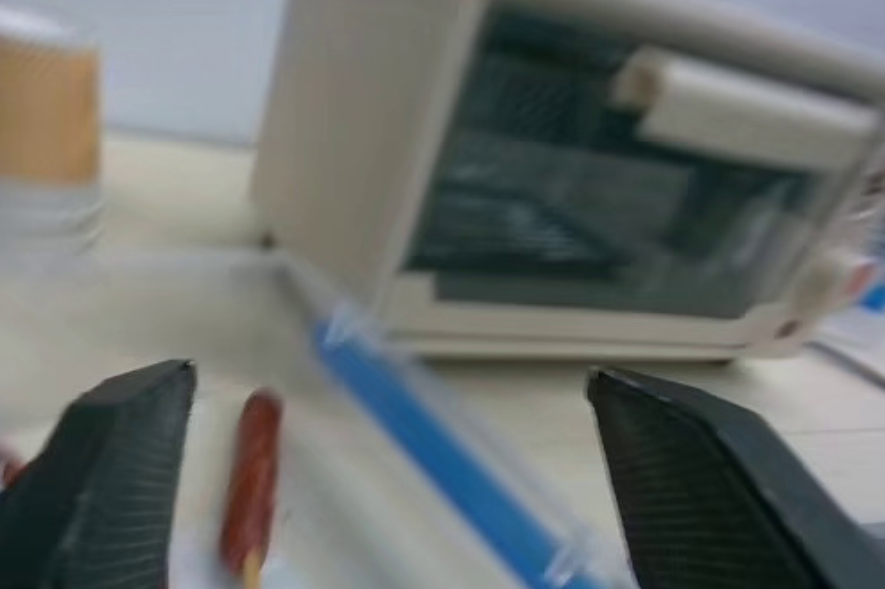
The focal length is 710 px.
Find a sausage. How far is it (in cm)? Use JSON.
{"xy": [246, 530], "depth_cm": 21.9}
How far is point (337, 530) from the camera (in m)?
0.238
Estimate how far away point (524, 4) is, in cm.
26.4
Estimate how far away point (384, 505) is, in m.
0.252
